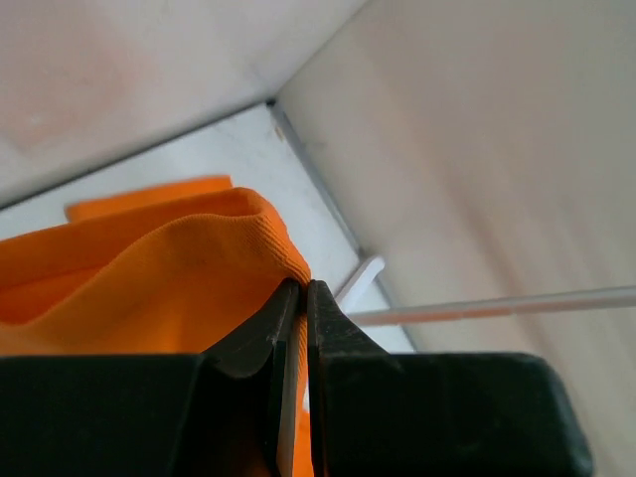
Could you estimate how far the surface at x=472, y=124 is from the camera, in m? approx. 0.561m
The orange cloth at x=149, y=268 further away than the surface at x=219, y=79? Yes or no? no
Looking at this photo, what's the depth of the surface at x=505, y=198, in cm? approx. 58.6cm
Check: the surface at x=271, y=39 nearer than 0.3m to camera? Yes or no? no
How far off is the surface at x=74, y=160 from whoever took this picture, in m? approx. 0.434m
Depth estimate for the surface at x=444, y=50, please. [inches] approx. 21.0in
